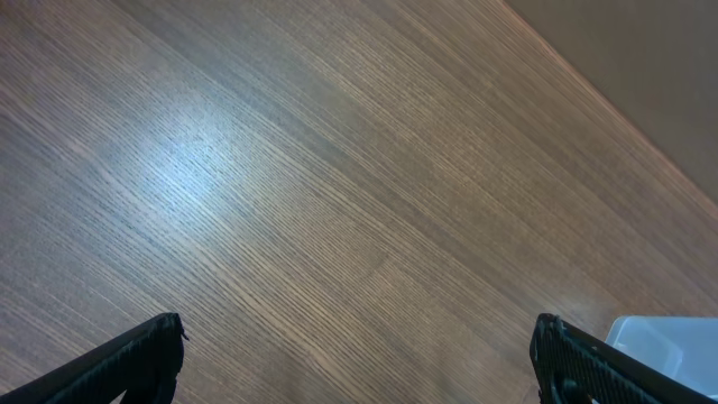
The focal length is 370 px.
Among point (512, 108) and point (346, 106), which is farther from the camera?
point (512, 108)

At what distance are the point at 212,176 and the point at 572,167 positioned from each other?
0.32 meters

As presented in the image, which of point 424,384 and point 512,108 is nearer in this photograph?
point 424,384

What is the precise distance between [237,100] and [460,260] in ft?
0.73

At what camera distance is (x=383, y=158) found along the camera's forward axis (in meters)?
0.30

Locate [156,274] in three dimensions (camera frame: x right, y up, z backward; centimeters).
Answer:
(-14.1, -4.9, -25.0)

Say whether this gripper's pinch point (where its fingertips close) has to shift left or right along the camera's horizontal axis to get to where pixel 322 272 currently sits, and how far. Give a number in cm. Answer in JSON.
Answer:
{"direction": "left", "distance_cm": 2.8}

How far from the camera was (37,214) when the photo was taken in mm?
241

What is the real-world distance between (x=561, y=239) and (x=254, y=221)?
0.880 ft

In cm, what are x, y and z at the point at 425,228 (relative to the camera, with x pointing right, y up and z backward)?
(5.4, -2.1, -30.1)

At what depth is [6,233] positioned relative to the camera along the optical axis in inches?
9.26

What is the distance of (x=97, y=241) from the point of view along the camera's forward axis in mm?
246

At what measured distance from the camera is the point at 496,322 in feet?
0.98

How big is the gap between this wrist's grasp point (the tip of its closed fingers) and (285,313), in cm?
18.4

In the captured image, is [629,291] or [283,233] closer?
[283,233]

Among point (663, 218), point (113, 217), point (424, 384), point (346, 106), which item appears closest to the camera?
point (113, 217)

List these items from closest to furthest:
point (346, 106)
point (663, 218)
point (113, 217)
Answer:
point (113, 217)
point (346, 106)
point (663, 218)

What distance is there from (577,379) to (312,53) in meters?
0.30

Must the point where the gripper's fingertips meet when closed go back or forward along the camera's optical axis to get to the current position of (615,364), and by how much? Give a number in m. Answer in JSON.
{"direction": "back", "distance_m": 0.029}

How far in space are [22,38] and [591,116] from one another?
1.600 feet

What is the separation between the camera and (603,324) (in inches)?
12.65

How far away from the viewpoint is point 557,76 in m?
0.36

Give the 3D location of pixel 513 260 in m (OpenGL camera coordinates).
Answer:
(0.132, -0.050, -0.313)

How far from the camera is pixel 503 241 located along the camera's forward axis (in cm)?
31.5

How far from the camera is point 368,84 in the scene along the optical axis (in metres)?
0.31

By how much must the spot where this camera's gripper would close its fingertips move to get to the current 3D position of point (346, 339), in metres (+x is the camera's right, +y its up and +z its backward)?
(-0.010, -0.068, -0.175)

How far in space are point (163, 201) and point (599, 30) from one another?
15.69 inches
